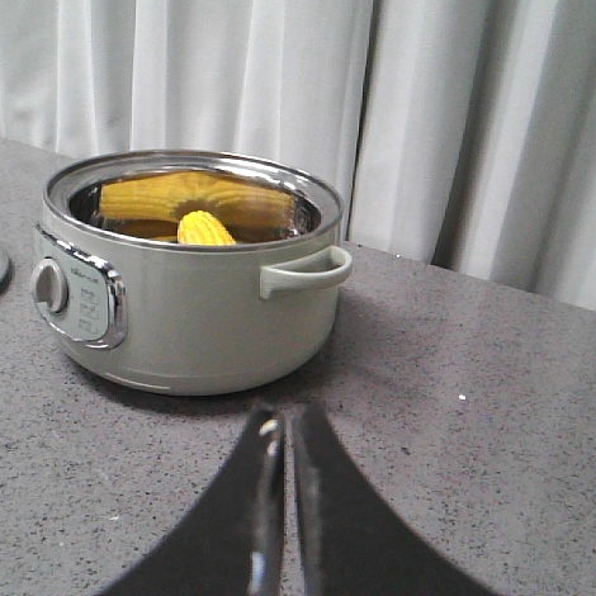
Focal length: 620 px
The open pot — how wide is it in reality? It measures about 8.9in.
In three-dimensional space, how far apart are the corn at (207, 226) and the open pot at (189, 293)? Looks like 5.1in.
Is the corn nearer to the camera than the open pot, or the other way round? The open pot, it seems.
